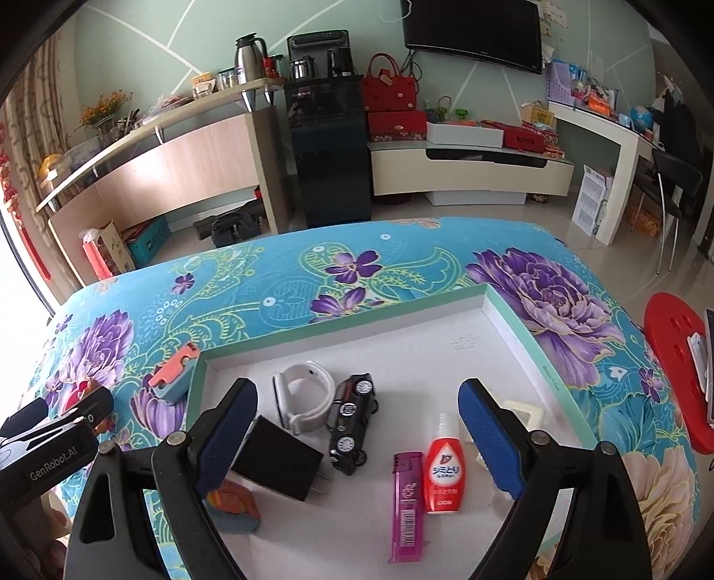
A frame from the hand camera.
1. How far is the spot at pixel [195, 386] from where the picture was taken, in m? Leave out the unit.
0.206
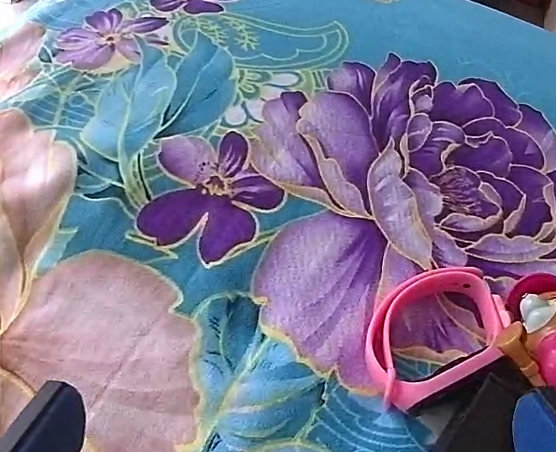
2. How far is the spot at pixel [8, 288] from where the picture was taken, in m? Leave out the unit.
0.205
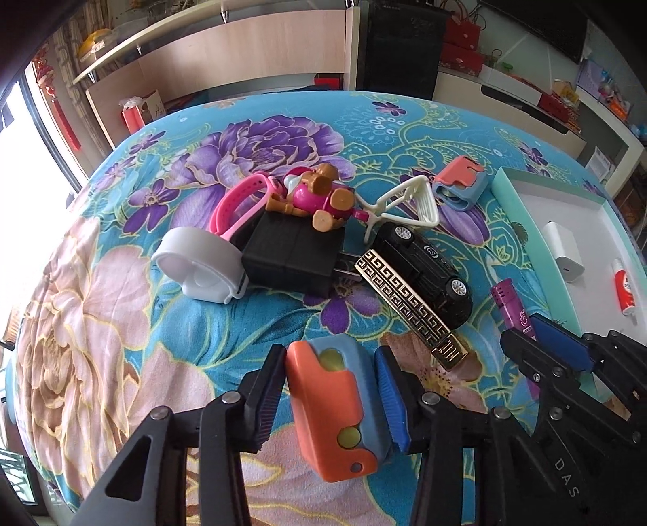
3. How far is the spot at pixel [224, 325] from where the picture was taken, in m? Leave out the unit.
0.138
